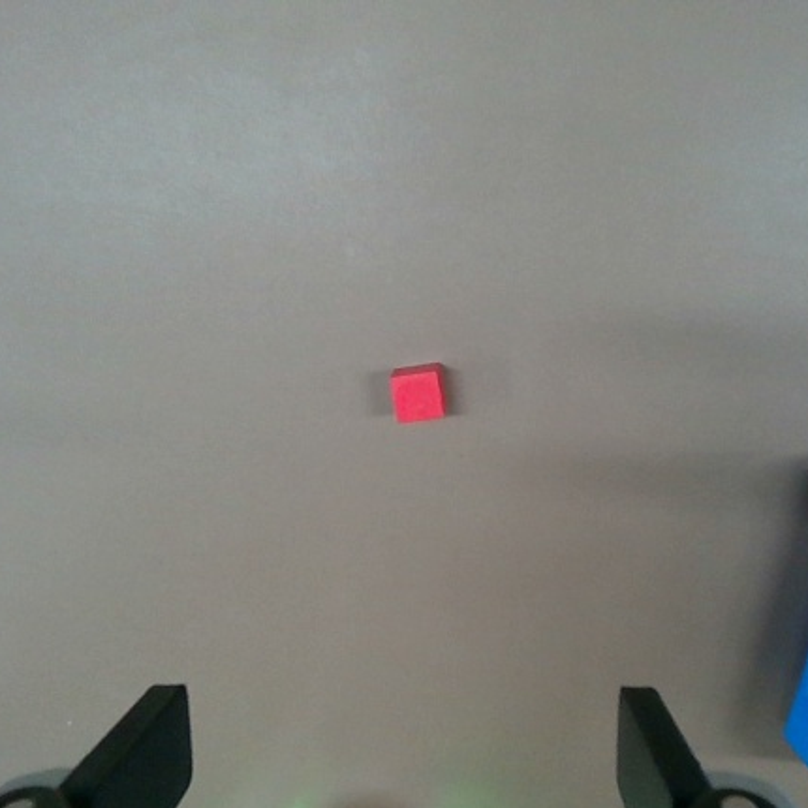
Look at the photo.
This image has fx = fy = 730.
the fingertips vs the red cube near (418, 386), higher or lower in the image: Lower.
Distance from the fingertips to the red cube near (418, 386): 38.4 cm.
